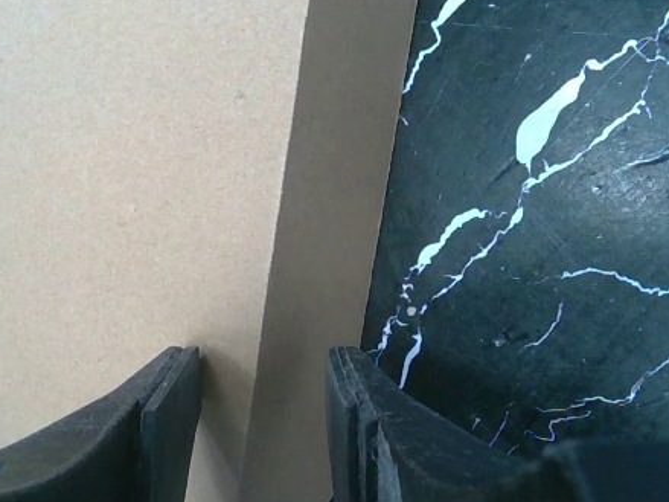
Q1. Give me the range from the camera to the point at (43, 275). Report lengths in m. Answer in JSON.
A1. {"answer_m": 0.170}

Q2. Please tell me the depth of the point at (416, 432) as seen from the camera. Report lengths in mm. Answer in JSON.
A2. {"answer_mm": 88}

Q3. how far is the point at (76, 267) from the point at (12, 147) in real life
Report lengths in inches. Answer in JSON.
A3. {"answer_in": 1.8}

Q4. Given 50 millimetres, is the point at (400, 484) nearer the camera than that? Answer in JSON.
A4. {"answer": false}

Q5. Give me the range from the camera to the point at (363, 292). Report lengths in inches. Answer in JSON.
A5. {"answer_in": 7.3}

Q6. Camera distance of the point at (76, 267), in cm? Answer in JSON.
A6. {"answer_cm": 16.4}

